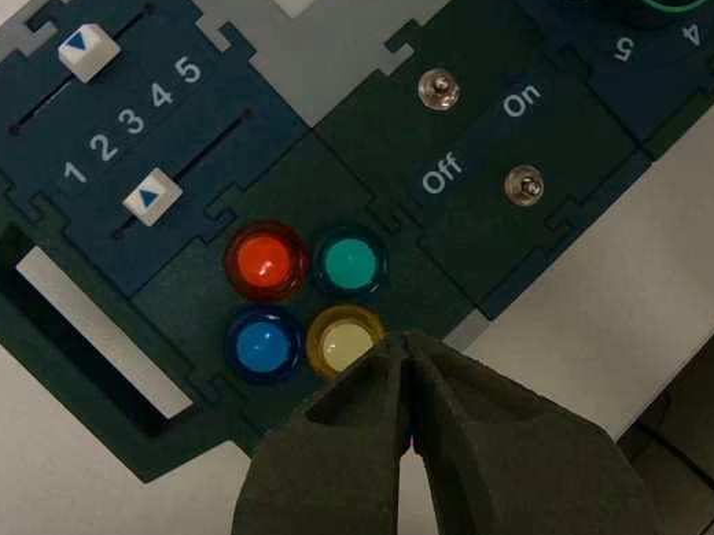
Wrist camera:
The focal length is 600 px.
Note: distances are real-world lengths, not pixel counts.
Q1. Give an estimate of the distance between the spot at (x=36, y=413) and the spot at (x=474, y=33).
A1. It's about 0.295 m.

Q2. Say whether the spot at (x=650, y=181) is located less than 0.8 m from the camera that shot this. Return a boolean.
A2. True

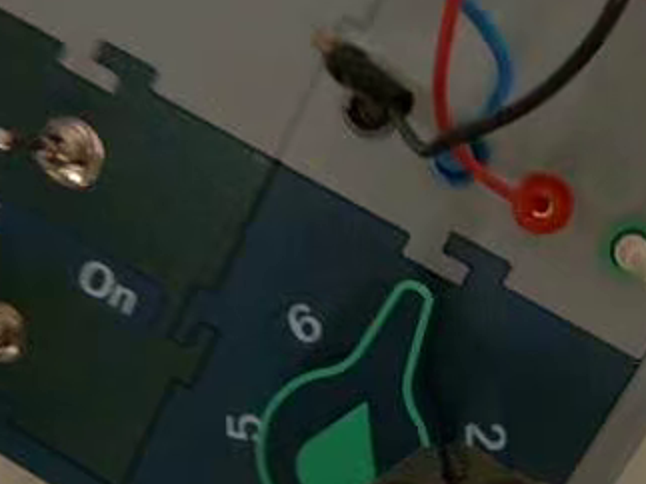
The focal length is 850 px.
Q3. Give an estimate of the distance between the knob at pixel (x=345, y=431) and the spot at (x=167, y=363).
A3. It's about 0.057 m.

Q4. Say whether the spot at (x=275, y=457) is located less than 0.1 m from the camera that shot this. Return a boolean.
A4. False

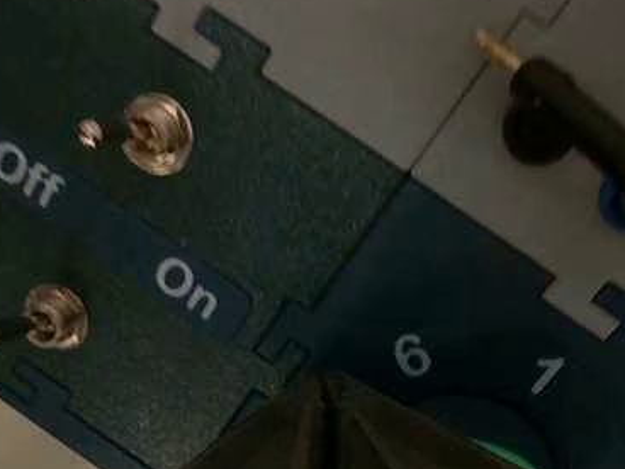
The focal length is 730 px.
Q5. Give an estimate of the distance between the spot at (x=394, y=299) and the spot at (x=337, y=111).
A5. It's about 0.042 m.

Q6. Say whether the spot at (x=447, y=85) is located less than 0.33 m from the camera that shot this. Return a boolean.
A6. True

